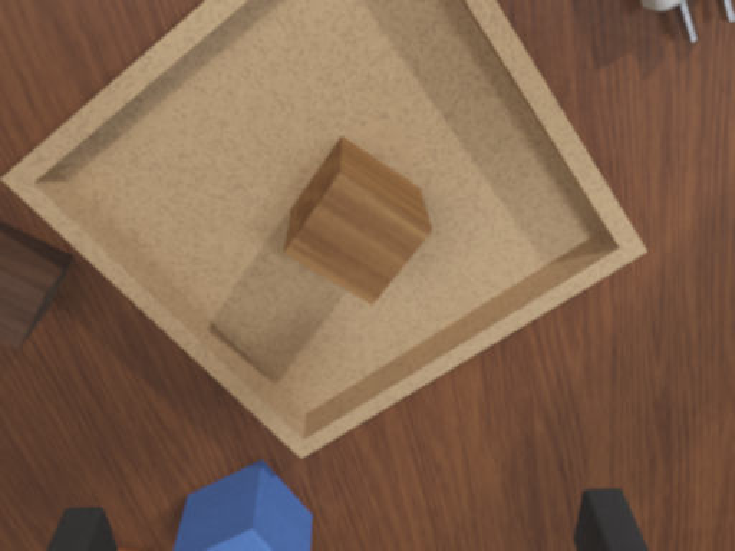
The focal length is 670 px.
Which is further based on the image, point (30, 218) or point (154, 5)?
point (30, 218)

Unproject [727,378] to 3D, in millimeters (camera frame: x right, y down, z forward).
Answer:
(162, 46, 303)

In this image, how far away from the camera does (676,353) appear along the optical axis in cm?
29.5

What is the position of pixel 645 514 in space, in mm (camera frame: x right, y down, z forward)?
(142, 122, 342)

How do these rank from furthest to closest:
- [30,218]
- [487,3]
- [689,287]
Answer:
[689,287] → [30,218] → [487,3]

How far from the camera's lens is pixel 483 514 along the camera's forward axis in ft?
1.11

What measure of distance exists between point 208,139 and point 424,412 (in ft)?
0.50

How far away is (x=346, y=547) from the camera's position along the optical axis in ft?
1.14

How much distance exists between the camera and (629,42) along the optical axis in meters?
0.23

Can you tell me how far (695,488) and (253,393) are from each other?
0.23 m

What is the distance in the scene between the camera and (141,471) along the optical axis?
1.044 feet

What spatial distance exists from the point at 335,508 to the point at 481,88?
8.43 inches

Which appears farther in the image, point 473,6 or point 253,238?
point 253,238

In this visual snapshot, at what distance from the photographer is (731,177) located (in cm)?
25.7

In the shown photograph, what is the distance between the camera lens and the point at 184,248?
0.26m

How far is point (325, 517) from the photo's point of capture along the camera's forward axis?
336mm
